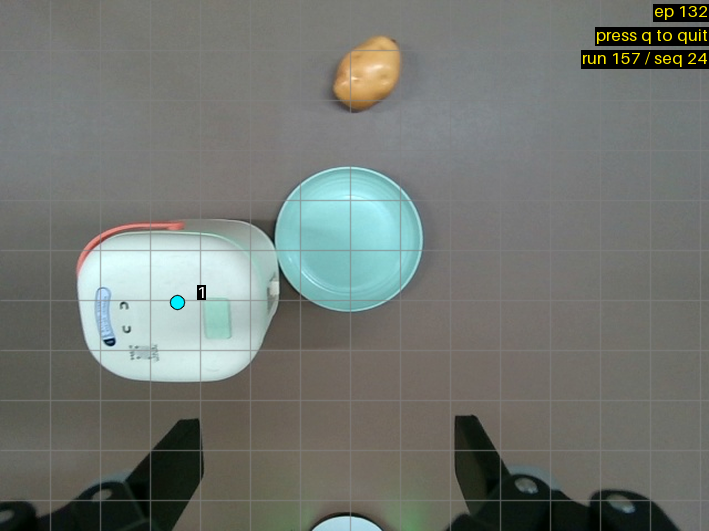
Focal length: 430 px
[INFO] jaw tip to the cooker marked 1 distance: 13 inches
